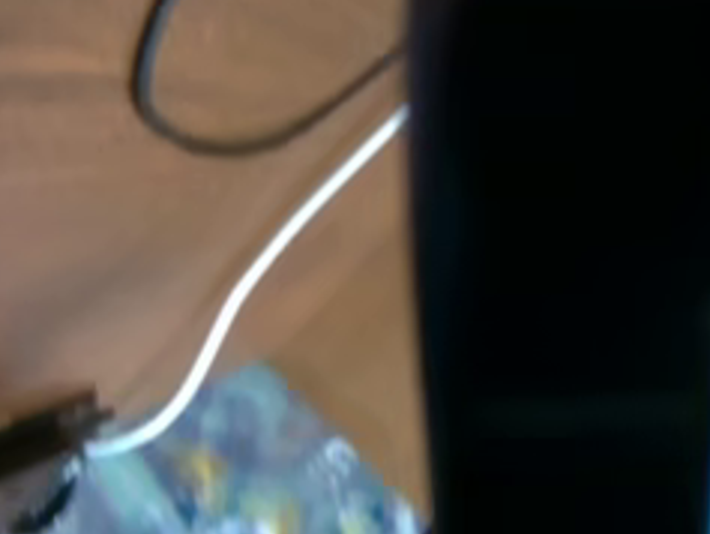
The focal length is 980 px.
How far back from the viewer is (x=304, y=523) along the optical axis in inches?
39.78

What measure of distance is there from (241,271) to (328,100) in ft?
0.585

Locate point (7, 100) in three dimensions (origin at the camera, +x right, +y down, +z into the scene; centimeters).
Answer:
(-9.1, -4.6, 28.6)

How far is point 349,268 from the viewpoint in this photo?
0.936m

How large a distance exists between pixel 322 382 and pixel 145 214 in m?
0.582

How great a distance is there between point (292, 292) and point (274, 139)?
1.115 feet

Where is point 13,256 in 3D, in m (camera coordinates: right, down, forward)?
(-0.114, -0.005, 0.371)

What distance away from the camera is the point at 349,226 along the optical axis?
2.554 feet

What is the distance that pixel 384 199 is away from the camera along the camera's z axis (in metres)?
0.796

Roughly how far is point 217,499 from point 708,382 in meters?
1.014

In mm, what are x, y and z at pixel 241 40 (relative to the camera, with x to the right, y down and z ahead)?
(-40, -82, 363)

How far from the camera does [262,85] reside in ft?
1.352

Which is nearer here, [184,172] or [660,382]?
[660,382]

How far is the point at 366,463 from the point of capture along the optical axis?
98.9 cm

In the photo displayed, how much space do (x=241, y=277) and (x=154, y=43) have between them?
33.9 cm

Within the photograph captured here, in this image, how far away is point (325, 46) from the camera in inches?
16.88

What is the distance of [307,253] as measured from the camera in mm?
734

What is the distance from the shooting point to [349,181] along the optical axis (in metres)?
0.659

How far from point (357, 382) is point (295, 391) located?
0.206 ft
